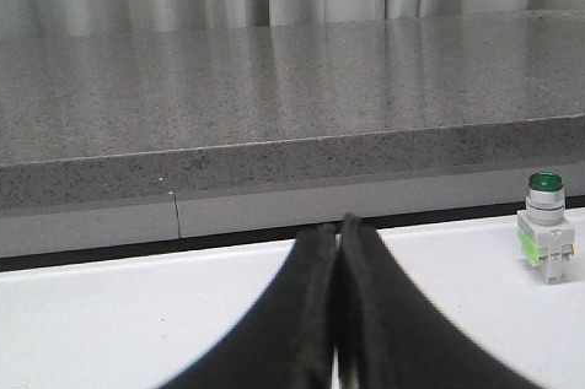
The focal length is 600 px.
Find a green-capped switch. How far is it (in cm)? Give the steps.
Location: (543, 243)
Edge pixels: (546, 172), (546, 282)
Apparent size = 282 - 172 = 110 px
Actual size ≈ 8.5 cm
Distance = focal length * actual size / apparent size = 600 * 8.5 / 110 = 46.4 cm
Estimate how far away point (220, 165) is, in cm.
50.8
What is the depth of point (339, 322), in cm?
10.3
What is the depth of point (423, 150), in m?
0.529
